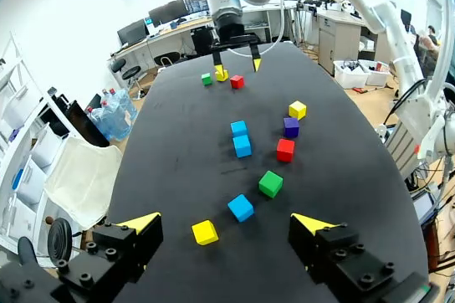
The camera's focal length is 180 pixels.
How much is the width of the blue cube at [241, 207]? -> 1.3 inches
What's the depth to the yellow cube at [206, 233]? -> 9.9 inches
